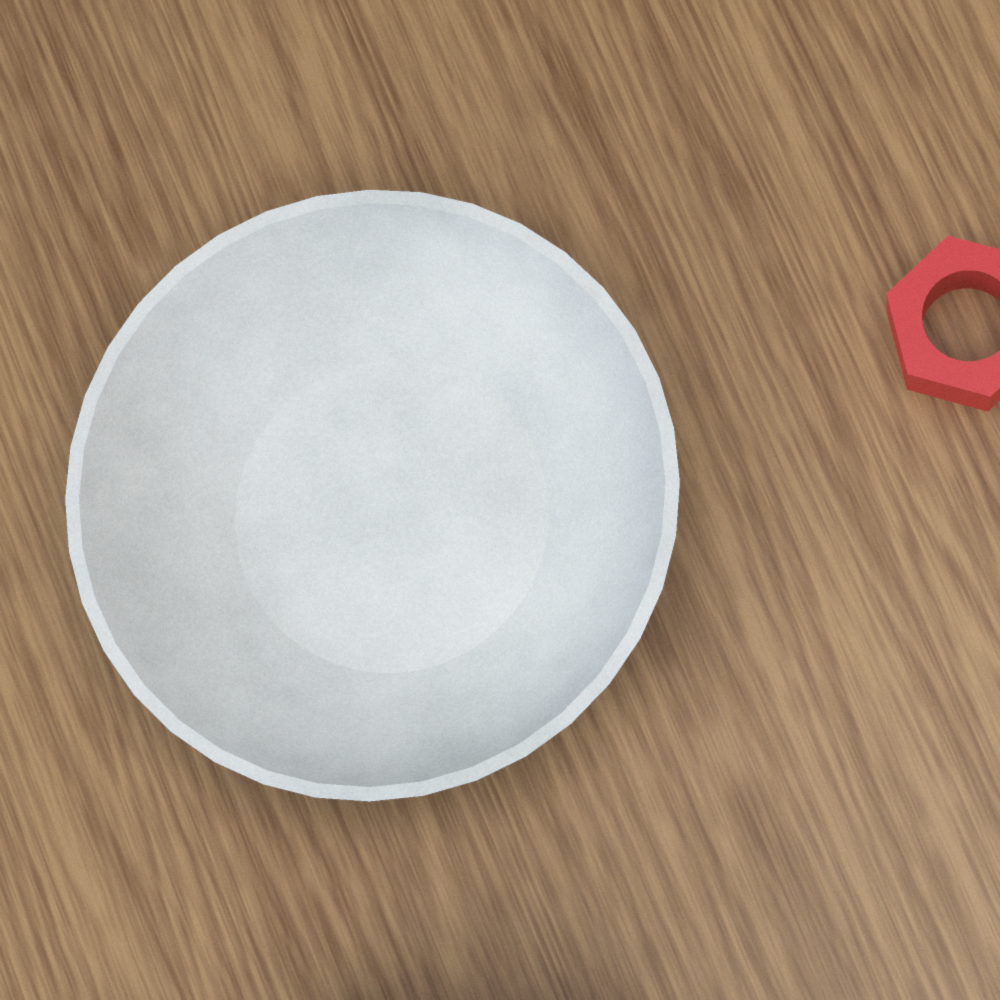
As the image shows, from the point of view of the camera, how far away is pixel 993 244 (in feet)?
2.401

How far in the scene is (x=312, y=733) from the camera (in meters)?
0.712

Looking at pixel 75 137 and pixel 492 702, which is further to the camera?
pixel 75 137

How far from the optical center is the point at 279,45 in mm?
759

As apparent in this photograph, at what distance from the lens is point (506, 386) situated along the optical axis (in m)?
0.733

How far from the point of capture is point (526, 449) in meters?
0.732

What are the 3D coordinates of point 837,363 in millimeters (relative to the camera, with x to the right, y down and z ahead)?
(75, -30, 731)

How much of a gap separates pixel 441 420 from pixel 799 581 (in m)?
0.088

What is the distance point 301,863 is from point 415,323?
12.3 cm

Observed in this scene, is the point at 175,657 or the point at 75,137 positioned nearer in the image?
the point at 175,657

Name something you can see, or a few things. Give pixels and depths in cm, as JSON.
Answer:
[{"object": "bowl", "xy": [372, 495], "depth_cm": 73.4}]

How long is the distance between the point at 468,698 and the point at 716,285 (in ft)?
0.358

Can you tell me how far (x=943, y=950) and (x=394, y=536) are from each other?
151 millimetres

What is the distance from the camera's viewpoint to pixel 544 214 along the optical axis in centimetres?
74.5

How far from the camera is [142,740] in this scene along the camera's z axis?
73.4 cm

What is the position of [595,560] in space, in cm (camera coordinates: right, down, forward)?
(2.1, 1.3, 71.6)

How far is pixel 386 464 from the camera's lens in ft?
2.411
